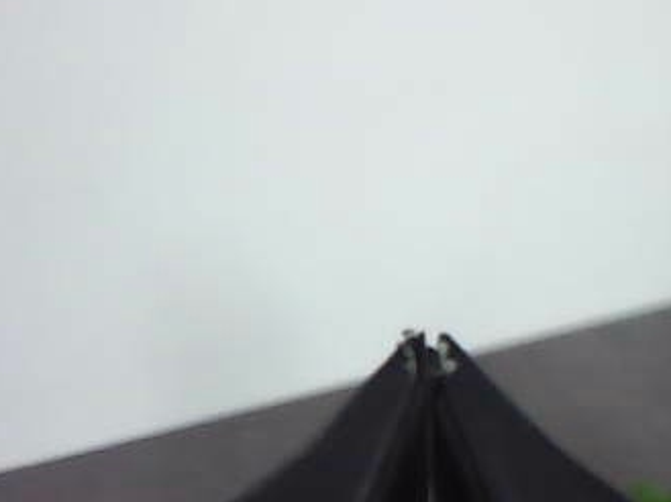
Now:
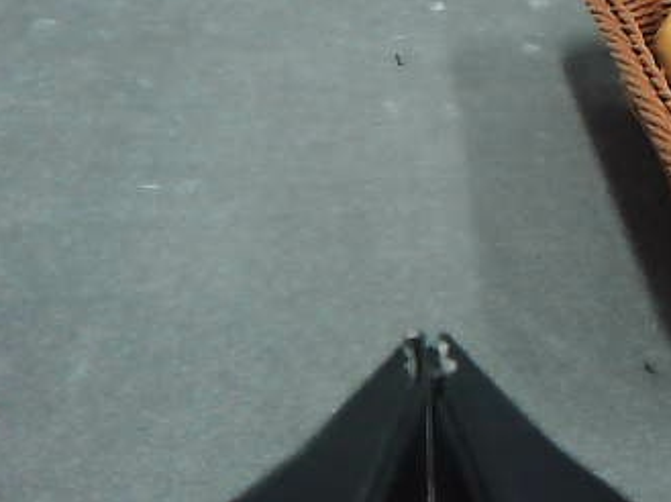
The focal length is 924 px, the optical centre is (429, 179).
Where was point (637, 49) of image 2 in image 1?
out of view
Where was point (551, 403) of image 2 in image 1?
out of view
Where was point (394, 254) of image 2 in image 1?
out of view
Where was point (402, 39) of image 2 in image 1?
out of view
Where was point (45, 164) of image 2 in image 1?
out of view
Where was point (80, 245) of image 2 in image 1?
out of view
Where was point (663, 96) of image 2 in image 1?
out of view
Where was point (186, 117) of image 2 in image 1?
out of view
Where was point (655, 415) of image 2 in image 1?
out of view
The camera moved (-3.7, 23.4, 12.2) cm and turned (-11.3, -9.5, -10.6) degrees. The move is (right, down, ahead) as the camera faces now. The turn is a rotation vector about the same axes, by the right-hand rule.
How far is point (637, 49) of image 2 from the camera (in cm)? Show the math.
Same point in image 1: out of view, so can't triangulate
Depth ≈ 37.1 cm
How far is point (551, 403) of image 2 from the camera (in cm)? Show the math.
Same point in image 1: out of view, so can't triangulate
Depth ≈ 29.3 cm
